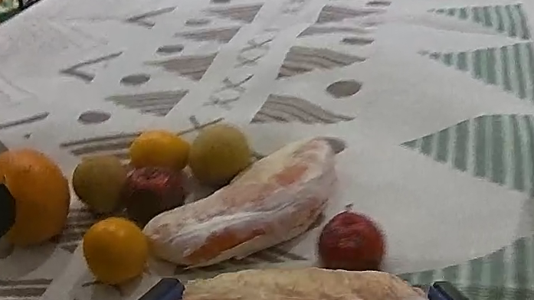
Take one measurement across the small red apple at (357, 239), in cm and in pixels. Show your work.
Physical span ~ 2.3 cm
Edges: (319, 239), (384, 239)
Span in the image = 384 - 319 = 65 px
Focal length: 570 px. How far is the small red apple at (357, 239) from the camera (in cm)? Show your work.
Depth = focal length * physical span / span in the image = 570 * 2.3 / 65 = 20.2 cm
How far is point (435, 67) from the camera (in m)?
0.313
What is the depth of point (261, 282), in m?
0.133
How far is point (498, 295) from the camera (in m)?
0.189
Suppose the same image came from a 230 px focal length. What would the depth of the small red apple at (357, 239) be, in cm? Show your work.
Depth = focal length * physical span / span in the image = 230 * 2.3 / 65 = 8.1 cm
